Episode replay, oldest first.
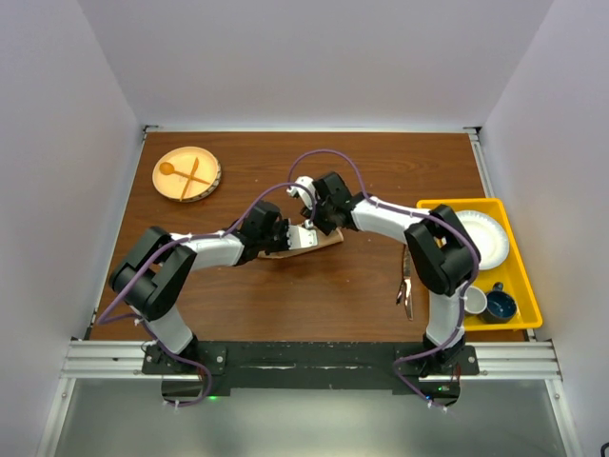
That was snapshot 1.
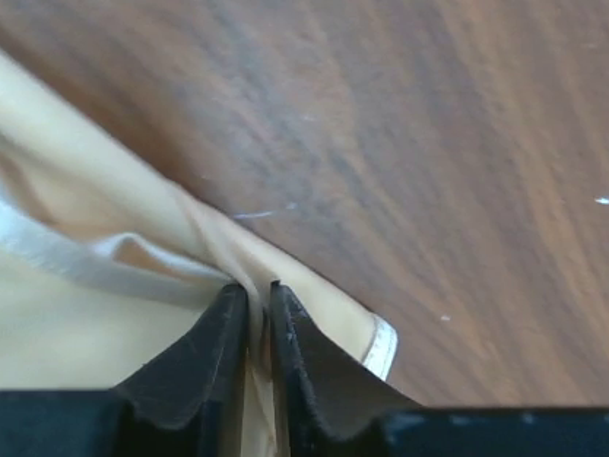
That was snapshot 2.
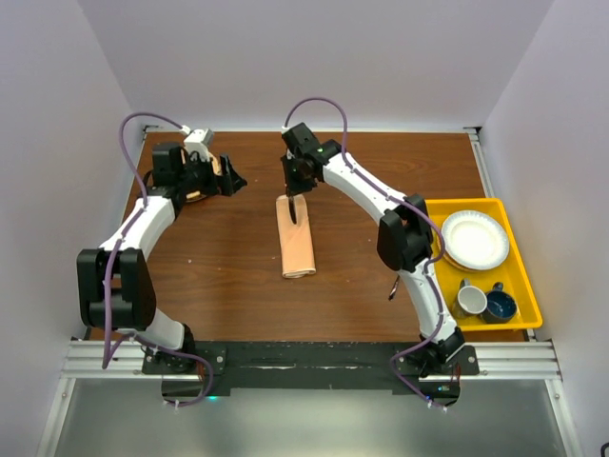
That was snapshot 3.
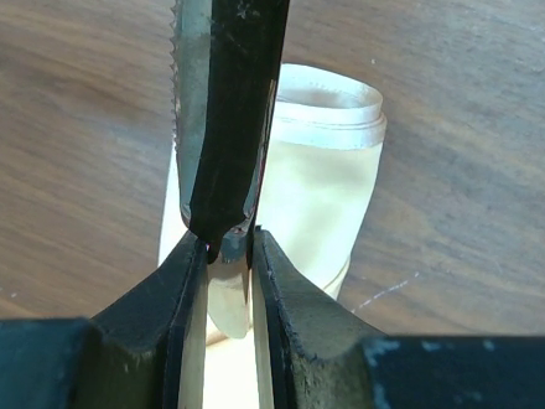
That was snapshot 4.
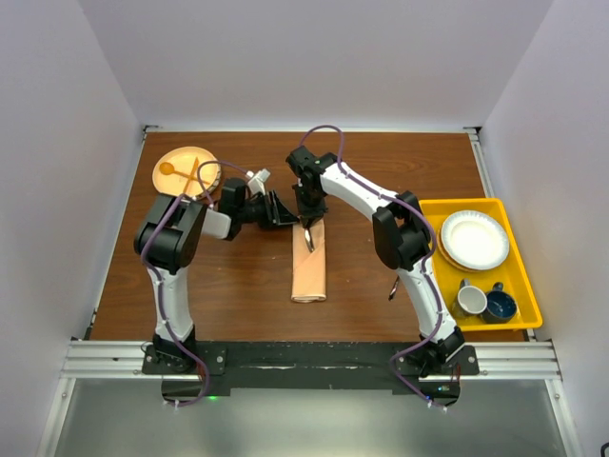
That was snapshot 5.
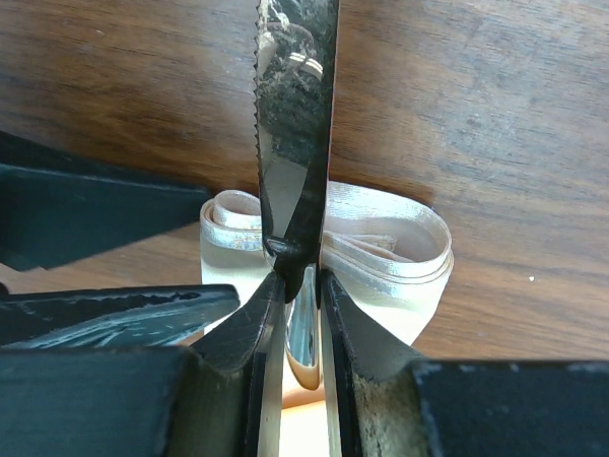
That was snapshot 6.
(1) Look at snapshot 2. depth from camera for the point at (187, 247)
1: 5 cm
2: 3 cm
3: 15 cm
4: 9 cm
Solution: 3
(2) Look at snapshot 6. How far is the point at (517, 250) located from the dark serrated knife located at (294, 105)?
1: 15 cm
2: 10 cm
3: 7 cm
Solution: 2
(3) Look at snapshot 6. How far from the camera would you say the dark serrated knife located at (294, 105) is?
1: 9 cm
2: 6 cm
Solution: 1
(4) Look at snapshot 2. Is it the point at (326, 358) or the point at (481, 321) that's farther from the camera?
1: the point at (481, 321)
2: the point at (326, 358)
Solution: 1
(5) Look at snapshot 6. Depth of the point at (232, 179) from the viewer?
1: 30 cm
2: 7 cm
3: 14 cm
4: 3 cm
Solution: 3
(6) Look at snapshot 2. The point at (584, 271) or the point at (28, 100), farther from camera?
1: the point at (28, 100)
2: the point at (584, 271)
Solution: 2
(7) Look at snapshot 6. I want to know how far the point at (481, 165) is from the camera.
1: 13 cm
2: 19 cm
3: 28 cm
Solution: 1
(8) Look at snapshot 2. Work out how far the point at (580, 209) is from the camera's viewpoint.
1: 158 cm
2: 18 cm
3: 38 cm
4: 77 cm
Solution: 2
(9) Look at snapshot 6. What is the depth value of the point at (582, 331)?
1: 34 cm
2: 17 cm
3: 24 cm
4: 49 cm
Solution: 2
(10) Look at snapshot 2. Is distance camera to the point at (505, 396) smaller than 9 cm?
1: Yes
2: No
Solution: 2
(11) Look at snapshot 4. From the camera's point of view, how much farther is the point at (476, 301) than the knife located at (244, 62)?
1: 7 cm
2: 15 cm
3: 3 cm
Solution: 2
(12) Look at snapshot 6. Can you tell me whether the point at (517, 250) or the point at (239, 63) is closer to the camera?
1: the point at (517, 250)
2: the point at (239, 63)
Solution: 2
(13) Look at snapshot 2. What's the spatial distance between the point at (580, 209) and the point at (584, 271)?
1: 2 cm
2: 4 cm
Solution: 1
